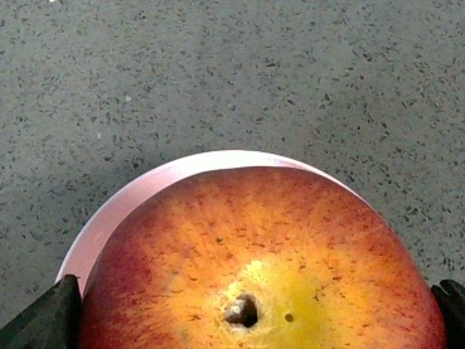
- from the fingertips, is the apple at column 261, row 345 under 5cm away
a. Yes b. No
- a. Yes
